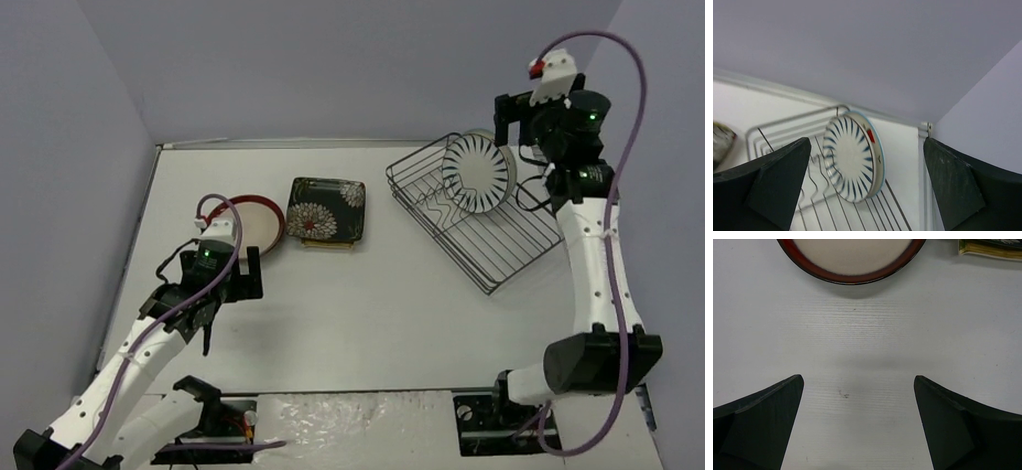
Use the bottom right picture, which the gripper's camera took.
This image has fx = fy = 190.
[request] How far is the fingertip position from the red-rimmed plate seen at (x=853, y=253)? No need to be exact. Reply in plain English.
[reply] Distance from the fingertips to the red-rimmed plate seen at (x=853, y=253): 20 centimetres.
